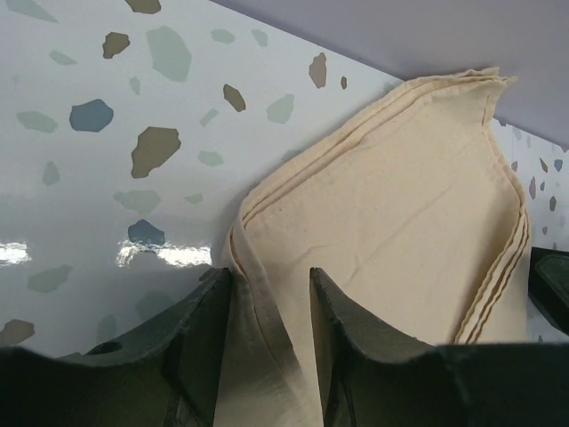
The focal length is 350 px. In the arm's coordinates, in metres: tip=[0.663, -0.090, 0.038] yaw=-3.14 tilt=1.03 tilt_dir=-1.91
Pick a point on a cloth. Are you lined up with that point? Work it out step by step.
Cloth: at (404, 204)
Going straight down, the gripper lands at: (266, 273)
Gap right in the image ≈ 0.097 m
Gap up in the image ≈ 0.039 m
Image right, in the arm's axes = (cos(yaw), sin(yaw)) = (cos(-3.14), sin(-3.14)) = (-1.000, -0.002)
Image up, in the arm's axes = (-sin(yaw), cos(yaw)) = (0.002, -1.000)
Move = gap right · image right + gap up · image up = 0.097 · (-1.000, -0.002) + 0.039 · (0.002, -1.000) = (-0.097, -0.039) m
Goal = tip + move = (0.663, -0.090) + (-0.097, -0.039) = (0.566, -0.129) m
Length of the move = √((-0.097)² + (-0.039)²) = 0.105 m
Lined up (within 0.02 m)? 0.105 ≥ 0.02, so no
